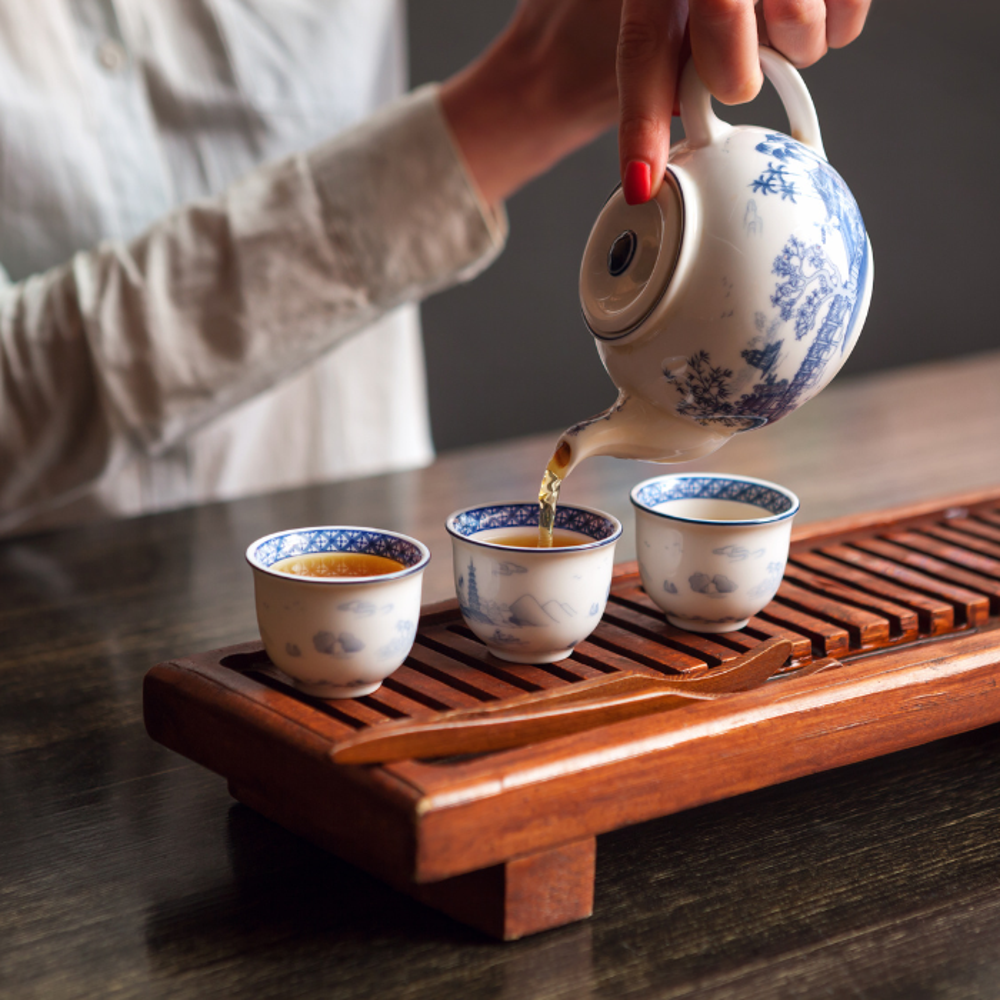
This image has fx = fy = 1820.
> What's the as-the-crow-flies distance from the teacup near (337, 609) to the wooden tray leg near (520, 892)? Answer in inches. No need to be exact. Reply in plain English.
5 in
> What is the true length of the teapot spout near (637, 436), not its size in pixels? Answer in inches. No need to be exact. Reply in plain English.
Best guess, 3 in.
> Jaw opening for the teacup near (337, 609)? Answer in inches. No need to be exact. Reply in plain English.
Around 2 in across.
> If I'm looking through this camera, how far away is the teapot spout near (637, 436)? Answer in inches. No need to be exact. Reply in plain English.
About 27 in from the camera.
